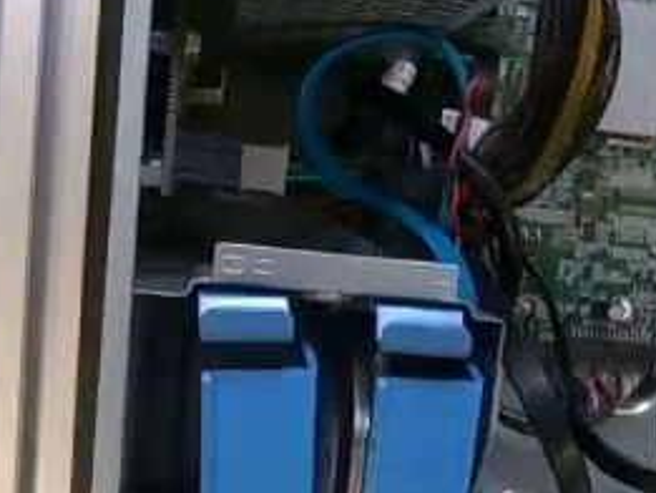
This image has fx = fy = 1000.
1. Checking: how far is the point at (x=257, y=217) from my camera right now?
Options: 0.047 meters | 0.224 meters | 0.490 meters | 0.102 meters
0.224 meters
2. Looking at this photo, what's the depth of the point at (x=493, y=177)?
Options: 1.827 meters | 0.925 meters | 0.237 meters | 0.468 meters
0.237 meters
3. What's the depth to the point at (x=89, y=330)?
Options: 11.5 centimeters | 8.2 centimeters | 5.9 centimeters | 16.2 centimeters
16.2 centimeters
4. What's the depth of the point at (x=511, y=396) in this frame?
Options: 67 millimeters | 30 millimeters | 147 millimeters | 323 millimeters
323 millimeters
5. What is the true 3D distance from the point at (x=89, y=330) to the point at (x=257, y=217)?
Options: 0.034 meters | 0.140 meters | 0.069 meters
0.069 meters
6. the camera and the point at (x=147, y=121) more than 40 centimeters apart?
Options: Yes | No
No
